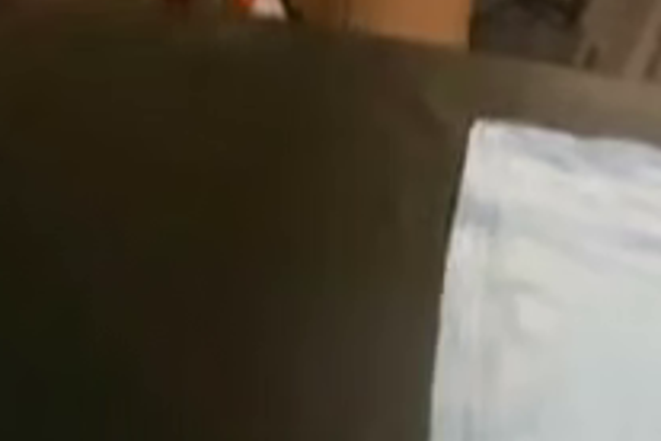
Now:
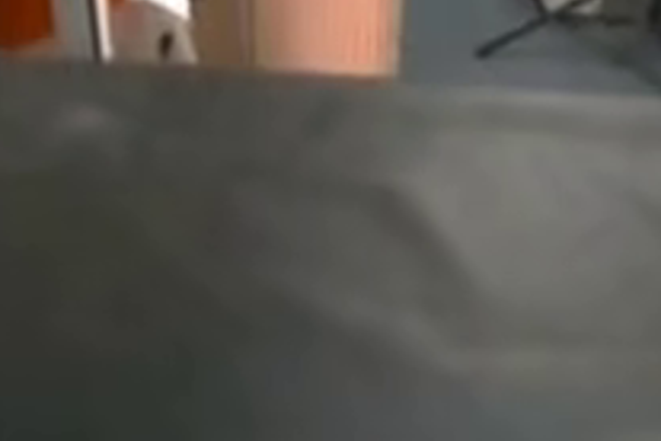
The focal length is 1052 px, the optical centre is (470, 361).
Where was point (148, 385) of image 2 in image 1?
[261, 133]
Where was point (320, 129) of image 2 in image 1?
[373, 55]
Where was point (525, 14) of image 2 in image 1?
hidden
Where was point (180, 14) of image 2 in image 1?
hidden
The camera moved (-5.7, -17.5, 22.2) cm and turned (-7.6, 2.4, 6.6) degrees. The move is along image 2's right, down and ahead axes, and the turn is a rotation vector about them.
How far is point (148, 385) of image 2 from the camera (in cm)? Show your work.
Same point in image 1: (261, 133)
Lens distortion: small
Without the rotation = (261, 133) rotated by (7.6, -2.4, -6.6) degrees = (172, 9)
Shift in y = 9 - 385 = -376 px
Pixels from centre = 9 - 361 = -352 px
Depth = (focal length · move down - pixels from centre · move ahead) / shift = (1052 · (-17.5) - (-352) · 22.2) / (-376) = (-18410 - (-7814.4)) / (-376) = -10595.6 / (-376) = 28.2 cm
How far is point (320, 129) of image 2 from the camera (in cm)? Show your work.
Same point in image 1: (373, 55)
Lens distortion: small
Without the rotation = (373, 55) rotated by (7.6, -2.4, -6.6) degrees = (278, -88)
Shift in y = -88 - 129 = -217 px
Pixels from centre = -88 - 361 = -449 px
Depth = (focal length · move down - pixels from centre · move ahead) / shift = (1052 · (-17.5) - (-449) · 22.2) / (-217) = (-18410 - (-9967.8)) / (-217) = -8442.2 / (-217) = 38.9 cm
